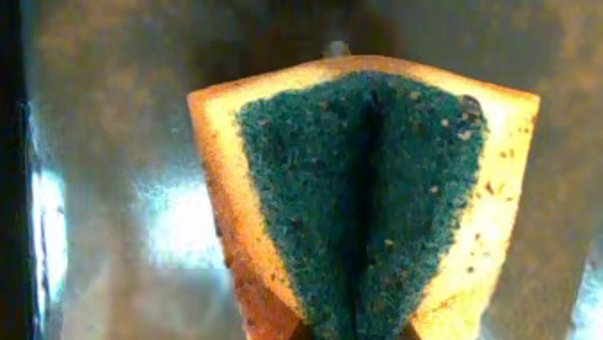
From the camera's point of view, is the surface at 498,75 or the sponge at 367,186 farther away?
The surface at 498,75 is more distant.

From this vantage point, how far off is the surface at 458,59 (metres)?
Its depth is about 0.149 metres.

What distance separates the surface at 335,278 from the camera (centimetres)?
Roughly 7.8 centimetres.

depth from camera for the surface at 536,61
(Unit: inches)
Roughly 5.9 inches from the viewpoint.

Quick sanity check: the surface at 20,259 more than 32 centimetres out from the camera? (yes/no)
No.

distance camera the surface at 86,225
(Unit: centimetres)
16.6 centimetres from the camera.

